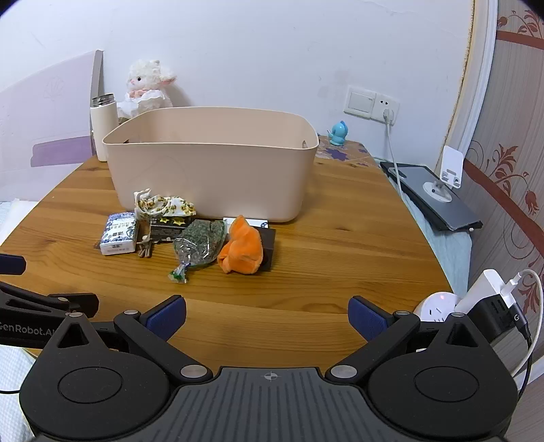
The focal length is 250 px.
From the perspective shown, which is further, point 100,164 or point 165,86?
point 165,86

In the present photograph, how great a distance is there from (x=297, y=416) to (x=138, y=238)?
1.048 ft

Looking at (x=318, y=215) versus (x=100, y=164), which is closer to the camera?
(x=318, y=215)

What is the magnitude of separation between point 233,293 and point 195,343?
69 millimetres

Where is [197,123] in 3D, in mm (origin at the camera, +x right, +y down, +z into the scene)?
(-140, -214, 428)

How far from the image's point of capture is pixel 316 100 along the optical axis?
0.656 m

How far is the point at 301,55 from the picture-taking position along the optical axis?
22.44 inches

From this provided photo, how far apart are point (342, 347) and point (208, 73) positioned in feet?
2.433

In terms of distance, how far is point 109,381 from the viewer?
1.78 inches

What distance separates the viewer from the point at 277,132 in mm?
440

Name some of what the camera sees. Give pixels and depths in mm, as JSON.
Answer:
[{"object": "white thermos", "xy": [102, 125], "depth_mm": 421}, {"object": "patterned cloth", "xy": [163, 205], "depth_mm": 285}, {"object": "orange plush", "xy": [242, 252], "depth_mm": 260}, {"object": "white plush lamb", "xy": [148, 83], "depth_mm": 525}, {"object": "grey slab", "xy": [460, 211], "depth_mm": 555}, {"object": "blue-and-white box", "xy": [119, 233], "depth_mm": 276}]

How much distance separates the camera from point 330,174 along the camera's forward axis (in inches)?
19.85

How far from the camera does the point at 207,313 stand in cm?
23.7

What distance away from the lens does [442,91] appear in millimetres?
579

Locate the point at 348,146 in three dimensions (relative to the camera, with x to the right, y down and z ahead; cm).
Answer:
(22.2, -26.6, 67.8)

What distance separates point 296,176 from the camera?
0.298m

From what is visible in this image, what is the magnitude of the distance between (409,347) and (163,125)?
0.498 metres
